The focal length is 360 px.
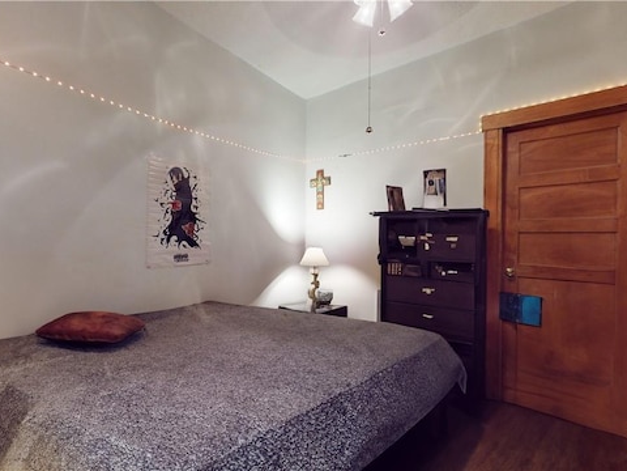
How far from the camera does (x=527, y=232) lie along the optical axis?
282cm

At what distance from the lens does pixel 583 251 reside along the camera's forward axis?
2.61 metres

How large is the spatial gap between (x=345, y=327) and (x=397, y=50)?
2370 millimetres

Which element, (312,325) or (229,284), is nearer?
(312,325)

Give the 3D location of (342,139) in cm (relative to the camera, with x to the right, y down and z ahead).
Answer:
(29, -99, 374)

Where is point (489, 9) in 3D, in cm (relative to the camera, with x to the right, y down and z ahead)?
(120, -156, 262)

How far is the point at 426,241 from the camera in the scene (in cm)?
287

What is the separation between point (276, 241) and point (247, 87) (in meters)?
1.48

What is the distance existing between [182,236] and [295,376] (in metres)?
1.70

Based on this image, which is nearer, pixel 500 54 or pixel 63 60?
pixel 63 60

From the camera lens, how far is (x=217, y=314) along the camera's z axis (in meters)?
2.36

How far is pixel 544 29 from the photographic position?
271cm

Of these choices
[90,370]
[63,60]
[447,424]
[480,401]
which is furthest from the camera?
[480,401]

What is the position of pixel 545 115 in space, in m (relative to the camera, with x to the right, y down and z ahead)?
(1.61, -0.84, 2.68)

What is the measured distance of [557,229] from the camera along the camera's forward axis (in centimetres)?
270

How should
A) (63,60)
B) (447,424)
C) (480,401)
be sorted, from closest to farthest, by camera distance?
(63,60) < (447,424) < (480,401)

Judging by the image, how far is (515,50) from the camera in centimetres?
283

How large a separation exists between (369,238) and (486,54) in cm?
176

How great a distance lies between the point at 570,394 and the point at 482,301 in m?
0.82

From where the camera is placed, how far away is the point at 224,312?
244 cm

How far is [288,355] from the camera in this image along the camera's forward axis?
1.56 metres

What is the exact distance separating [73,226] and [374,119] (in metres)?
2.73
